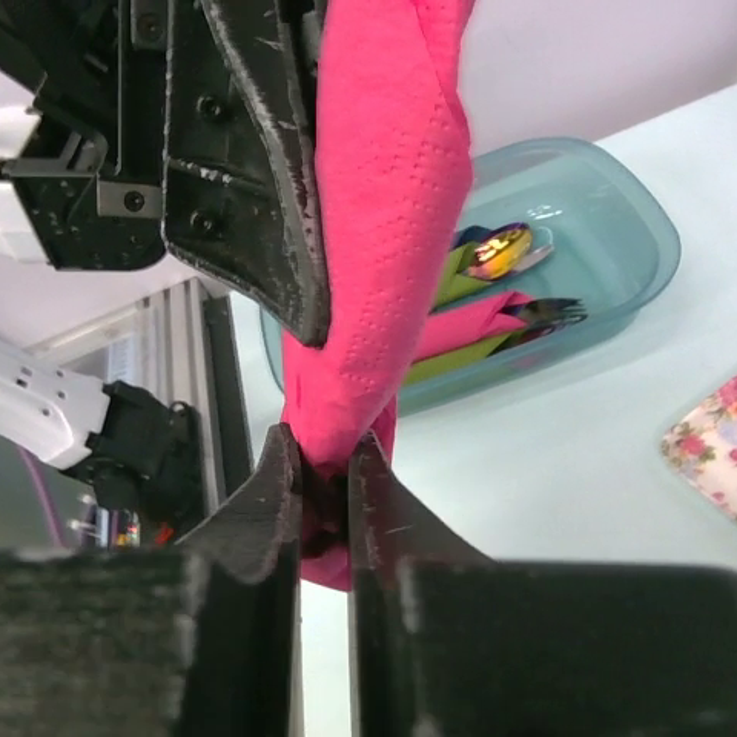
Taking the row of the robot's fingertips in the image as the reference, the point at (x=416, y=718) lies below it.
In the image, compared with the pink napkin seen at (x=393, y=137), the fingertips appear lower.
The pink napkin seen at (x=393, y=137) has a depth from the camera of 90 mm.
